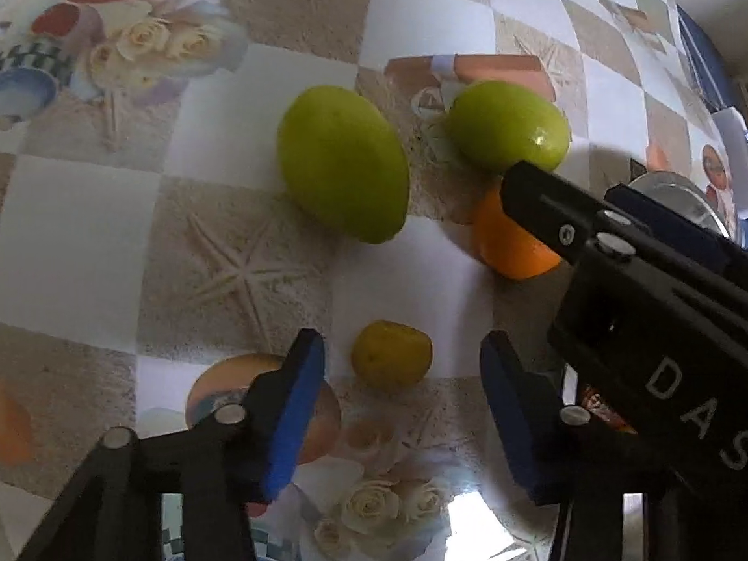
- In standard image pixel coordinates, would the check x(the small yellow fruit at (392, 355)) > x(the orange at (505, 246)) pass? Answer in JSON.
- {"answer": "no"}
- If this photo were flipped left to right, would the small yellow fruit at (392, 355) appear to the left or right of the orange at (505, 246)? Answer in JSON.
- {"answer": "right"}
